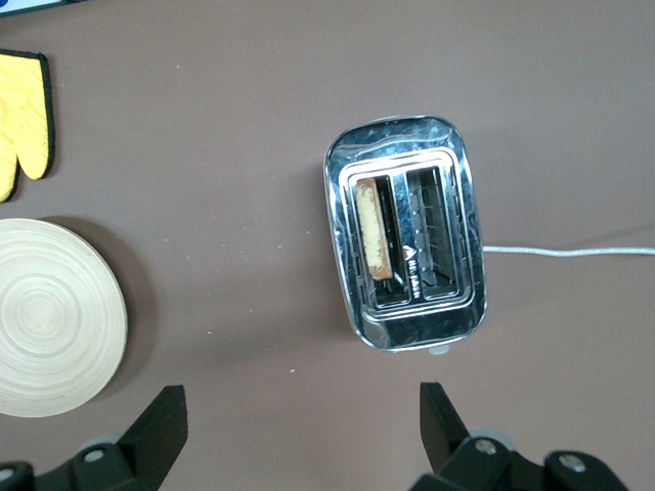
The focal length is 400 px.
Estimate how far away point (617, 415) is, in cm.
61.3
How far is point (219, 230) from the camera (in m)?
0.605
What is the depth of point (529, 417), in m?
0.617
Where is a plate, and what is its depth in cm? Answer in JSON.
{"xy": [62, 304], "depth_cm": 60.6}
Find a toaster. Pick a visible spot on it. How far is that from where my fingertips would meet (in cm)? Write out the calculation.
Where the fingertips would meet: at (303, 391), depth ≈ 16.4 cm
Toaster: at (399, 184), depth ≈ 41.1 cm
Forward = object depth - fingertip depth = 41.1 - 16.4 = 24.7 cm
Right of the fingertips ≈ 8.3 cm
Down from the fingertips ≈ -12.5 cm
Straight-line distance = sqrt(forward^2 + right^2 + down^2) = sqrt(24.7^2 + 8.3^2 + (-12.5)^2) = 28.9 cm
